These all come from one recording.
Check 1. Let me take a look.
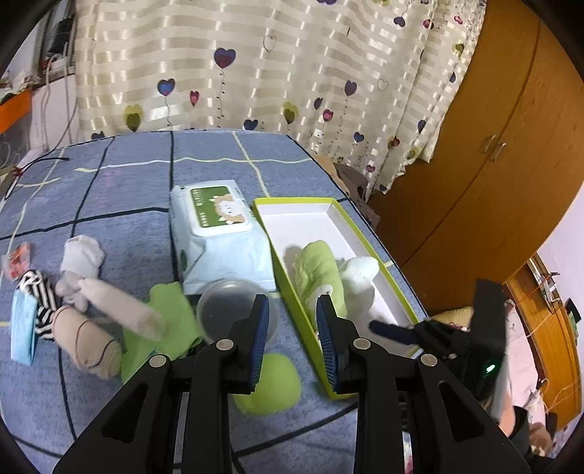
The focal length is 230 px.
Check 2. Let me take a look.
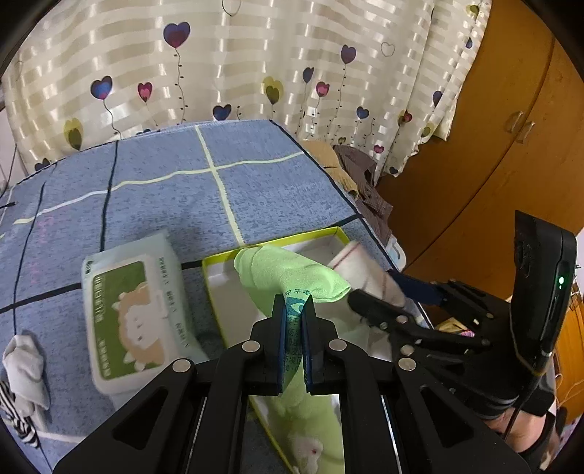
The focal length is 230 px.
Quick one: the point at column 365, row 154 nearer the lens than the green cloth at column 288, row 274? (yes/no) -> No.
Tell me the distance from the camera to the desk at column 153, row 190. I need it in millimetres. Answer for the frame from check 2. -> 259
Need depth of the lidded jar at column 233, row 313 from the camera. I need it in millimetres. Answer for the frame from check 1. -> 178
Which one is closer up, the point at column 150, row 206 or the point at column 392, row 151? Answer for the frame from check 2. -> point at column 150, row 206
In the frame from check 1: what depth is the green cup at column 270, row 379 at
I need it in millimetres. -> 146
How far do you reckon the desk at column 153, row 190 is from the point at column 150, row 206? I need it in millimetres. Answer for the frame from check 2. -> 32
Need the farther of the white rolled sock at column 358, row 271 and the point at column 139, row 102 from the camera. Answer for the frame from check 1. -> point at column 139, row 102
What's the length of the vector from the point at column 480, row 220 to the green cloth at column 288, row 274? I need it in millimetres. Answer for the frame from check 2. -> 867
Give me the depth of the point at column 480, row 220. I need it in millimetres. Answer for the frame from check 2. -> 611
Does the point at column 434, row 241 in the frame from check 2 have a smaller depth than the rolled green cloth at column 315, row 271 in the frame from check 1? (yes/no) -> No.
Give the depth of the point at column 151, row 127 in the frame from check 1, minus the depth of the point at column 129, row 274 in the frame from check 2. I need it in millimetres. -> 305
